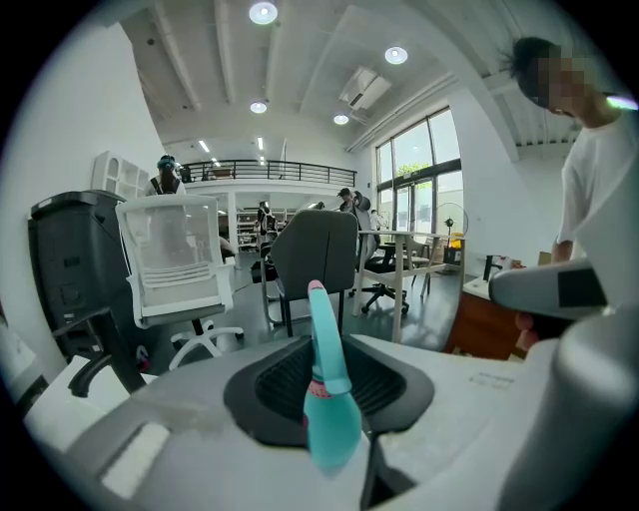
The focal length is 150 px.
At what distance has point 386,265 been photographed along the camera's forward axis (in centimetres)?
118.2

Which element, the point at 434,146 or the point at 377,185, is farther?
the point at 377,185

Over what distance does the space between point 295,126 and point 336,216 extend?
235.22 inches

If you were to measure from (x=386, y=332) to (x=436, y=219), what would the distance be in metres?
3.50

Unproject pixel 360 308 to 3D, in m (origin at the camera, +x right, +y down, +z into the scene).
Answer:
(0.350, 0.460, 1.305)

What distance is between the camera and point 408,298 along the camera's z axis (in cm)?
158.2

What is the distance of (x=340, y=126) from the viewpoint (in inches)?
183.04

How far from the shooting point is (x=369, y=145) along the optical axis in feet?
14.54

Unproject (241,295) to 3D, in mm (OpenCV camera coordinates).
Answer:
(-951, 441, 1613)

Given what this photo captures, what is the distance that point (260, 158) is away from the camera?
4.72 m

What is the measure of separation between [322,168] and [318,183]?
74.9cm

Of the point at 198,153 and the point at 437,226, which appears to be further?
the point at 198,153

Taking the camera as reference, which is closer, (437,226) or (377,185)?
(437,226)

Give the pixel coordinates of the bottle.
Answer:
(326, 399)

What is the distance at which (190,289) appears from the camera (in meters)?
0.53

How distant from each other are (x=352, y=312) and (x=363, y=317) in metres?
0.12

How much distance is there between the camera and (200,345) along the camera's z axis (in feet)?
2.46

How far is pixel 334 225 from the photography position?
61.5 cm
